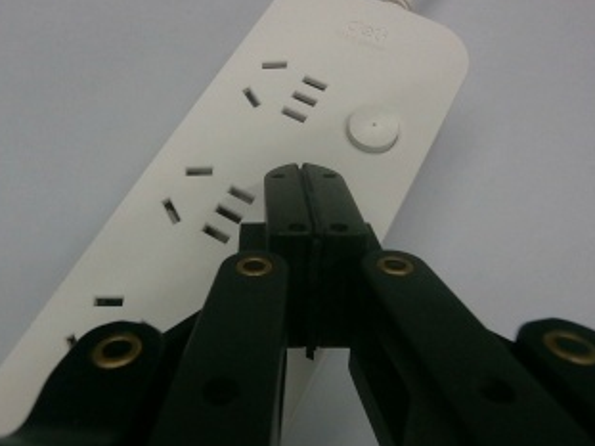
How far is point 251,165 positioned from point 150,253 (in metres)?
0.036

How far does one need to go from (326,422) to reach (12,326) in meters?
0.105

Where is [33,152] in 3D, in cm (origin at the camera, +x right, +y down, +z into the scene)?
(-10.2, -2.7, 15.4)

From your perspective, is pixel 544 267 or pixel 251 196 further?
pixel 544 267

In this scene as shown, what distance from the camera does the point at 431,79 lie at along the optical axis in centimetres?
12.5

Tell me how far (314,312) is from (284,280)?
0.052ft

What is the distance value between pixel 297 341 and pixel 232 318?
0.088 ft

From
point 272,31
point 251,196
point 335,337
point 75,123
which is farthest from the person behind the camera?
point 75,123

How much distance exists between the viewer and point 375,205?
0.365 ft

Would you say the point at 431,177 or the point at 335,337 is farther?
the point at 431,177

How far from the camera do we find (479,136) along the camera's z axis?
15.8 centimetres

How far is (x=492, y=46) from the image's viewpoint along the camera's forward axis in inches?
6.80

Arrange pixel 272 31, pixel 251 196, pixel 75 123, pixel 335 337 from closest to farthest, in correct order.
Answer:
pixel 335 337 < pixel 251 196 < pixel 272 31 < pixel 75 123

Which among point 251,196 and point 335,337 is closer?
point 335,337

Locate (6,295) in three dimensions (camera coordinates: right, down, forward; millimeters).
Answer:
(-98, 25, 134)

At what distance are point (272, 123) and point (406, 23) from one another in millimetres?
55

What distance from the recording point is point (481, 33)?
0.175m

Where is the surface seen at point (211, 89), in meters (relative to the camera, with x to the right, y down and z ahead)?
(-0.026, -0.041, 0.125)

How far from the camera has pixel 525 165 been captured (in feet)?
0.502

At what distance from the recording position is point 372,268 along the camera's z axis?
0.076 meters

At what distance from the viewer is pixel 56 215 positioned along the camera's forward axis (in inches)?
5.67

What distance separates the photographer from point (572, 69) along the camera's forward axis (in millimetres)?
168

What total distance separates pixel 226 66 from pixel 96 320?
0.273ft
